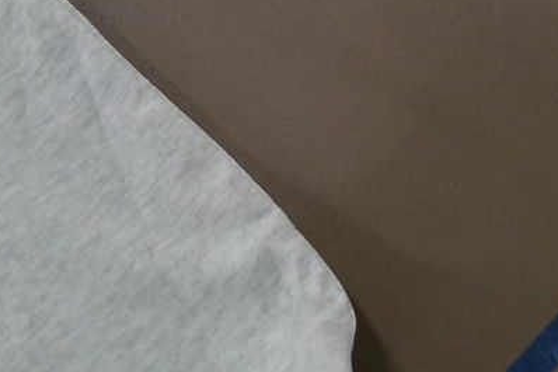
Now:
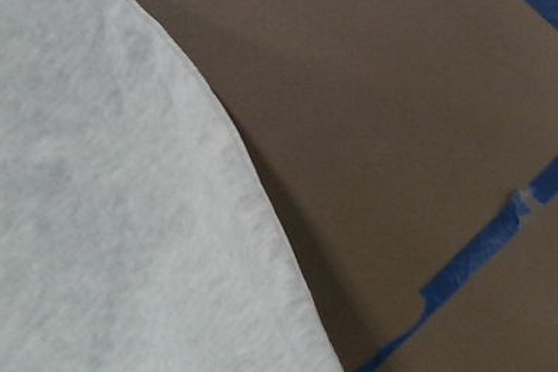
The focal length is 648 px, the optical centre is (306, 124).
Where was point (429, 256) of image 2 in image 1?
[517, 325]
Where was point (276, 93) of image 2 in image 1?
[311, 123]
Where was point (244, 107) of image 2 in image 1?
[271, 141]
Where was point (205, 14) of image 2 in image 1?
[219, 29]
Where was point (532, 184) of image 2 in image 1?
out of view
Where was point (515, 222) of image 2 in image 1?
out of view
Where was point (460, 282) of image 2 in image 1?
out of view
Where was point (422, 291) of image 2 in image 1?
out of view
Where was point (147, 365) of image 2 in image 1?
out of view
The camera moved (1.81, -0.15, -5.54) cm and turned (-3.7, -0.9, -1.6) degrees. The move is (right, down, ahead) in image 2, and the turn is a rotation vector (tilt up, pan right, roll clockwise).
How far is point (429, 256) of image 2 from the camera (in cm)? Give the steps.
In image 1: (517, 325)
Lens distortion: small
Corrected for the turn = (517, 325) rotated by (3.7, 0.9, 1.6) degrees = (519, 287)
Shift in x = 519 - 429 = 90 px
Pixels from centre = 519 - 306 = 213 px
Depth = (focal length * move right - pixels from centre * move ahead) / shift = (648 * 1.81 - 213 * (-5.54)) / 90 = (1172.88 - (-1180.02)) / 90 = 2352.9 / 90 = 26.1 cm
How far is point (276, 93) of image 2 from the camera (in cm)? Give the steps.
In image 1: (311, 123)
Lens distortion: small
Corrected for the turn = (311, 123) rotated by (3.7, 0.9, 1.6) degrees = (322, 81)
Shift in x = 322 - 276 = 46 px
Pixels from centre = 322 - 306 = 16 px
Depth = (focal length * move right - pixels from centre * move ahead) / shift = (648 * 1.81 - 16 * (-5.54)) / 46 = (1172.88 - (-88.64)) / 46 = 1261.52 / 46 = 27.4 cm
